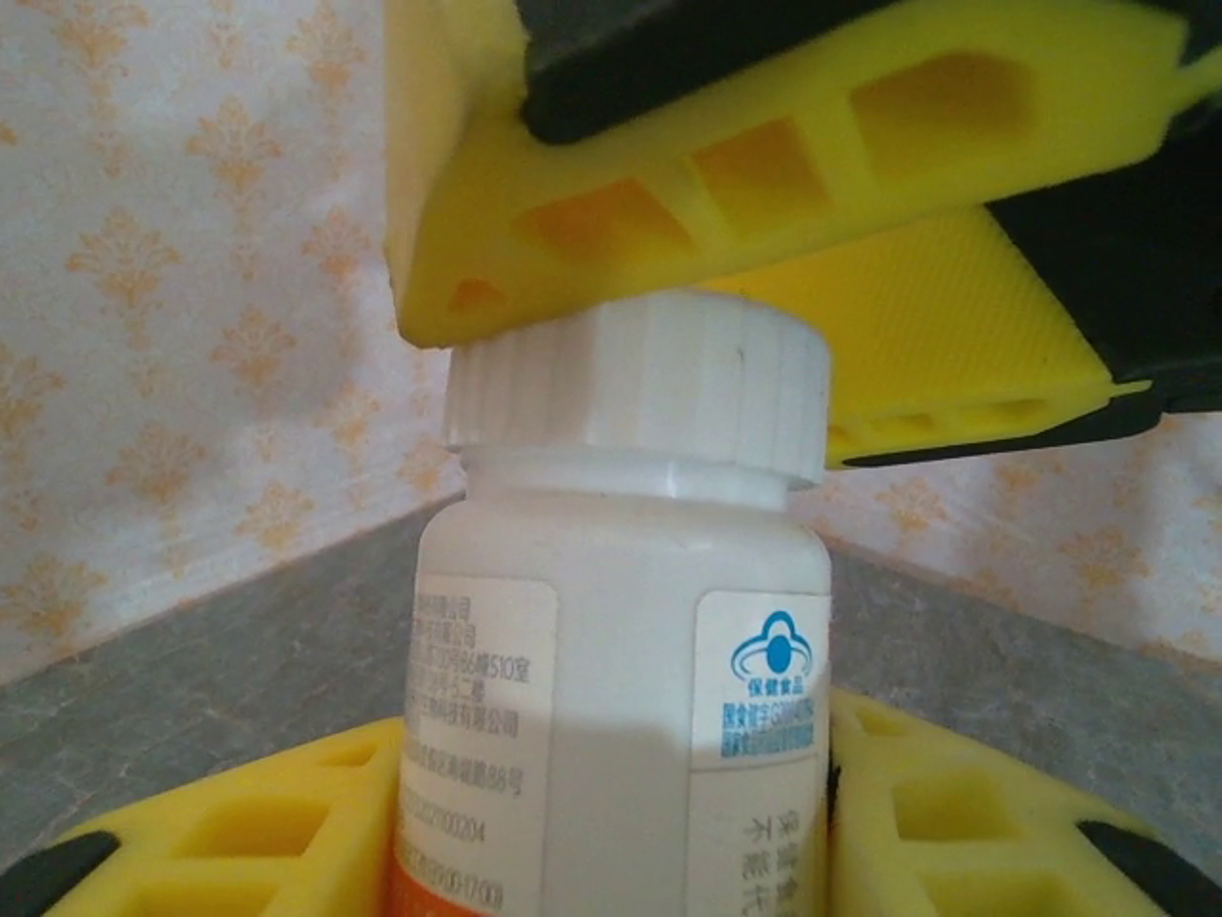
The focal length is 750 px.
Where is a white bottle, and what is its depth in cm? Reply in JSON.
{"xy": [617, 746], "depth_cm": 6.1}
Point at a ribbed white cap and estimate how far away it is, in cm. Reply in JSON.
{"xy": [711, 377], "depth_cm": 6.6}
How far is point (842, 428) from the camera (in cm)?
10.3
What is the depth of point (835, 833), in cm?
6.8
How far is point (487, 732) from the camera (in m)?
0.064
